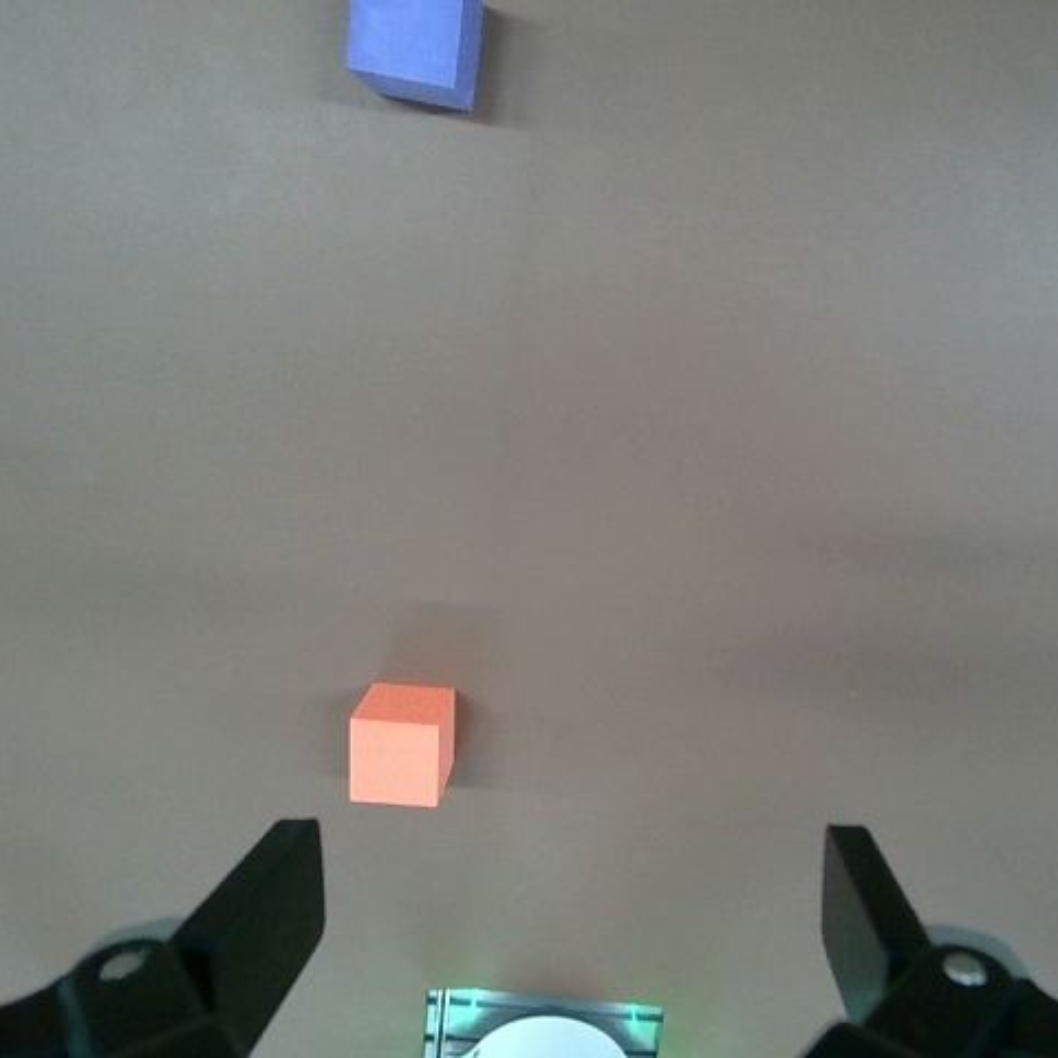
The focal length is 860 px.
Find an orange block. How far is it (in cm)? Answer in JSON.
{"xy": [402, 743], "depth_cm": 57.1}
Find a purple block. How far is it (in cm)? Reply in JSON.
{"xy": [417, 49], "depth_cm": 46.1}
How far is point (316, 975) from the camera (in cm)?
68.9
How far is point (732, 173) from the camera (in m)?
0.54
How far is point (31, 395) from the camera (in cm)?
56.2
